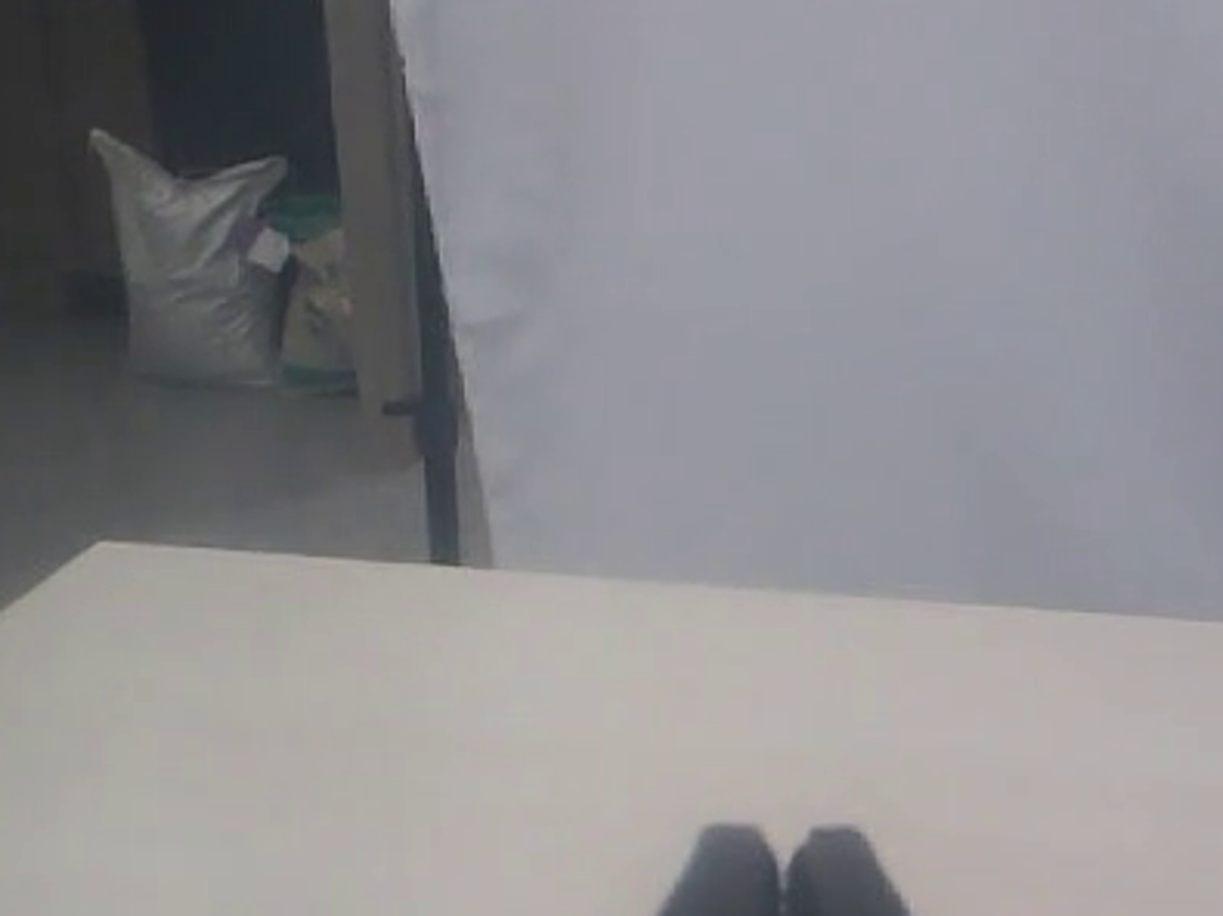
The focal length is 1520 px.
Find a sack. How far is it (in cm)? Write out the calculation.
Pixel: (199, 270)
Endpoints: (181, 378), (188, 180)
Apparent size = √((188 - 181)² + (378 - 180)²) = 198 px
Actual size ≈ 38.8 cm
Depth = focal length × actual size / apparent size = 1520 × 38.8 / 198 = 297.9 cm
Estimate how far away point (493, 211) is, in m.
0.849
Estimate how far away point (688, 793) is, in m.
0.534
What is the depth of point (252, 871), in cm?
48.1
